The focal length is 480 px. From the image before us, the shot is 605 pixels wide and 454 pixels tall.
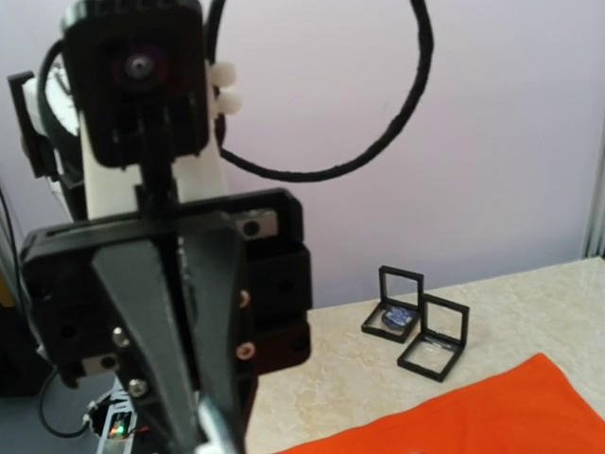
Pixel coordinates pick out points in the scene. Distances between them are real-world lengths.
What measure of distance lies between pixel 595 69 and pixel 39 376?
0.997m

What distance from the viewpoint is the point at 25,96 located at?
1.389 feet

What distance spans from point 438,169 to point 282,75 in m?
0.285

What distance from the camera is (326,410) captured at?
0.581 meters

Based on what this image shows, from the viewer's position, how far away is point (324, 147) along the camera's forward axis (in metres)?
0.705

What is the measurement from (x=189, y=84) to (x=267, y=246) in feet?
0.239

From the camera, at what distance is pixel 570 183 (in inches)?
30.64

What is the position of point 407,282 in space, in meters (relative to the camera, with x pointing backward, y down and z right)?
(-0.801, 0.093, 0.186)

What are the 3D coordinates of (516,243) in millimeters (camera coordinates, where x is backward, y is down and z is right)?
(-821, 29, 392)

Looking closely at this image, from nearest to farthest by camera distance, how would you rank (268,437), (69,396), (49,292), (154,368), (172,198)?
1. (154,368)
2. (49,292)
3. (172,198)
4. (268,437)
5. (69,396)

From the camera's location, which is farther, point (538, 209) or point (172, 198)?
point (538, 209)

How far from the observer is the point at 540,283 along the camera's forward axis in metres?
0.750

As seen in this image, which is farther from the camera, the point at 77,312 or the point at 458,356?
the point at 458,356

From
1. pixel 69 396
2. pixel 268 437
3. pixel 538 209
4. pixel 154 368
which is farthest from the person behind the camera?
pixel 538 209

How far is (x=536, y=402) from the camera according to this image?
53.7cm

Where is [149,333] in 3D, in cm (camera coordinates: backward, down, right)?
(-12.0, 2.7, -3.8)

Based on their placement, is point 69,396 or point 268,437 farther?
point 69,396

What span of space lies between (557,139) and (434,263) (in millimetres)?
297

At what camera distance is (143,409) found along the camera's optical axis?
5.69 inches

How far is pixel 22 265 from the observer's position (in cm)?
13.9

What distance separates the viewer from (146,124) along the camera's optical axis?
12.8cm

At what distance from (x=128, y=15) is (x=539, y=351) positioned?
672 mm

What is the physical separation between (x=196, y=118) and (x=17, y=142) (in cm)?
64.2
